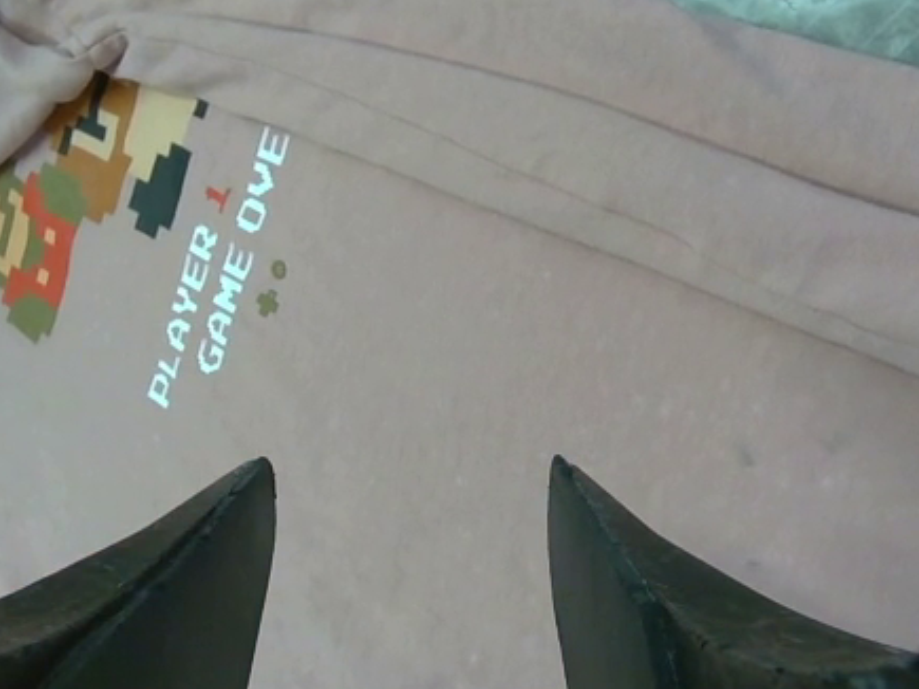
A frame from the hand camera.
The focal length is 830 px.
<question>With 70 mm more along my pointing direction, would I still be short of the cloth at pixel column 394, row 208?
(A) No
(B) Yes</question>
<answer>(B) Yes</answer>
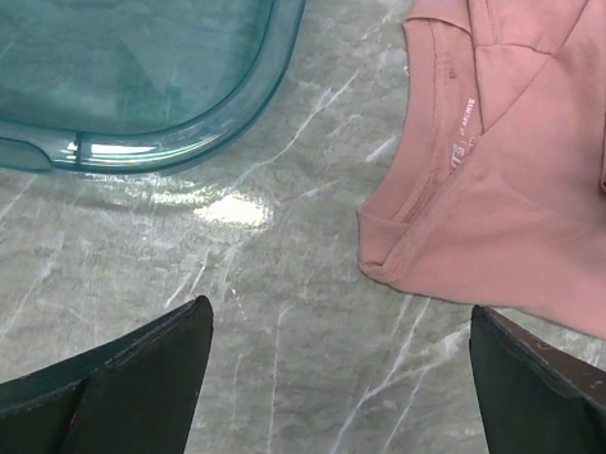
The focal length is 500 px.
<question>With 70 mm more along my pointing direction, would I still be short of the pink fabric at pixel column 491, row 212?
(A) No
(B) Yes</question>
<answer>(B) Yes</answer>
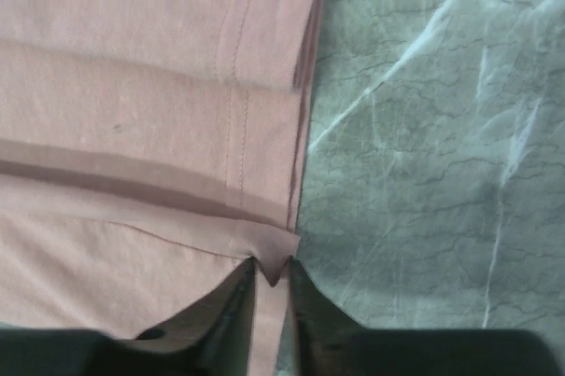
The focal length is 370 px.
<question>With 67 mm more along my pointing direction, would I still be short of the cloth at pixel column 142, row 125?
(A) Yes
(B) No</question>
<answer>(B) No</answer>
